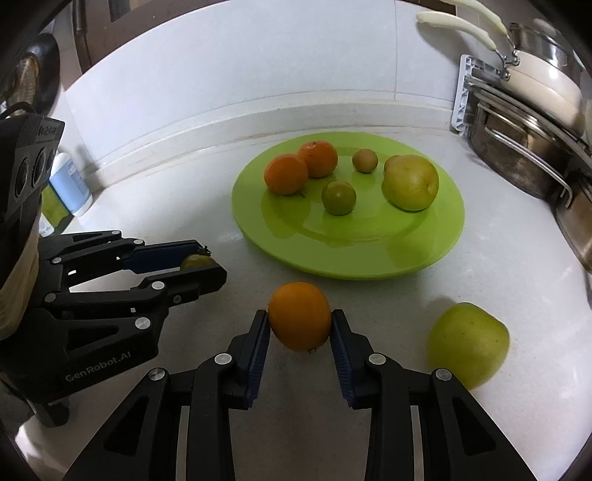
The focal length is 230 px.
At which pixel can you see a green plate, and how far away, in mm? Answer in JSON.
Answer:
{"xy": [436, 252], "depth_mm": 138}

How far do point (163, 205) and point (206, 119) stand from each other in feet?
0.540

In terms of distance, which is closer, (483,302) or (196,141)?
(483,302)

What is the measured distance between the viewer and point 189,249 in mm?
144

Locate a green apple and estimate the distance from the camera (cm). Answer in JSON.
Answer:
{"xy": [468, 342], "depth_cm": 7.9}

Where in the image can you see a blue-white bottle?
(71, 185)

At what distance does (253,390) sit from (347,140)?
0.905 feet

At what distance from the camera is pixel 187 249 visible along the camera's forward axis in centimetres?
14.3

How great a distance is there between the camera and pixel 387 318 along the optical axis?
13.3 centimetres

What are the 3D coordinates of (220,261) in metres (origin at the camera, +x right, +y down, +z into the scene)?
(-0.063, 0.005, 0.175)

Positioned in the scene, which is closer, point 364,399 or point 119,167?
point 364,399

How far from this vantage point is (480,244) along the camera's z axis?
0.160 m

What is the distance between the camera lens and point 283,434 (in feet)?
0.312

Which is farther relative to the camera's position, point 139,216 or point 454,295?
point 139,216

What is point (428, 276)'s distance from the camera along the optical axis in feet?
0.485

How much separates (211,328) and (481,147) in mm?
419

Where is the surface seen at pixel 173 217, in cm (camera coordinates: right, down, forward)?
(-13.9, -4.1, 22.1)

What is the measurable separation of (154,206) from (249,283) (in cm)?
18.9

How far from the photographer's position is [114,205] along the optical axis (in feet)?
0.882

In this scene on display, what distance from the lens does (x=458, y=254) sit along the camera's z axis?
15.6 centimetres

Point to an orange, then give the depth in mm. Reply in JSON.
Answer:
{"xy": [299, 316], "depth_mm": 100}
